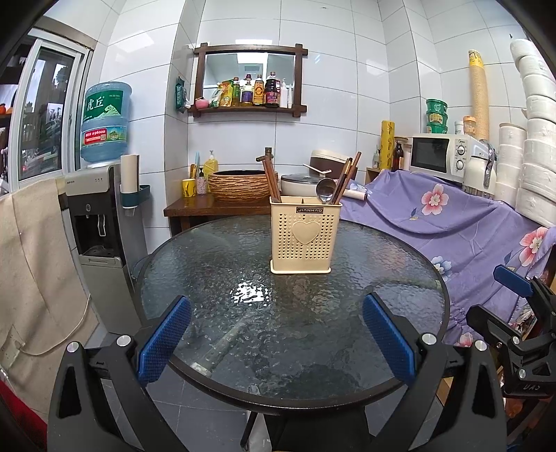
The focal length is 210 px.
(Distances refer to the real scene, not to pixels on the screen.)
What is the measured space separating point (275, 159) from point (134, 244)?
1.014 meters

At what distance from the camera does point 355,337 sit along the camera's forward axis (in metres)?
0.284

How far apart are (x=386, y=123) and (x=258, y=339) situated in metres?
1.491

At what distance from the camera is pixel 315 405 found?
6.99 inches

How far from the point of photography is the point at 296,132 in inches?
52.04

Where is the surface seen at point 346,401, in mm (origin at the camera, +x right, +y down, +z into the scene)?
(80, 192, 179)

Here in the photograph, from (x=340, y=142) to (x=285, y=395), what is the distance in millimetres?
1509

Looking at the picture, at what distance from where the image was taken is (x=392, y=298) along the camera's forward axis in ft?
1.208

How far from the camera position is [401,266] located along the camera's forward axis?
1.600ft

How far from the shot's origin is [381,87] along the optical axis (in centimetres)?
122.7

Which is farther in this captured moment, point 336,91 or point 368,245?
point 336,91

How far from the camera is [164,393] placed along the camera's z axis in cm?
65.8

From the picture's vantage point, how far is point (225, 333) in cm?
28.9

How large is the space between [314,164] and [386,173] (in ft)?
1.555

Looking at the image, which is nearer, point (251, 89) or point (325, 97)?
point (251, 89)

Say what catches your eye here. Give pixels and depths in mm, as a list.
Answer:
- utensil holder (305, 234): 423 mm

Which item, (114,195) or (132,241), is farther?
(132,241)

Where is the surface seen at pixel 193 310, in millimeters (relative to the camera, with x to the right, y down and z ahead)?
(-144, 132, 330)
